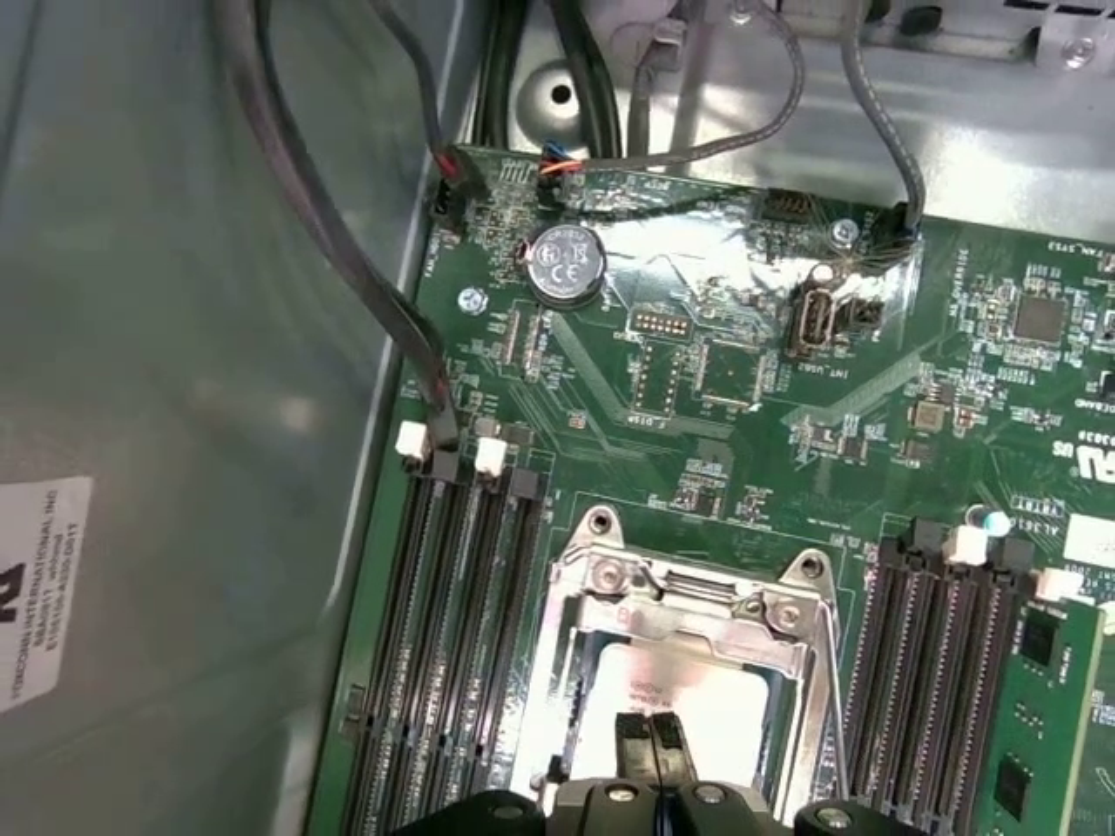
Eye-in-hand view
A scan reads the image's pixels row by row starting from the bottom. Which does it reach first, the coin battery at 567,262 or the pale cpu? The pale cpu.
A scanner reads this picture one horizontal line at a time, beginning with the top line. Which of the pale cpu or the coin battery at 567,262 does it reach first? The coin battery.
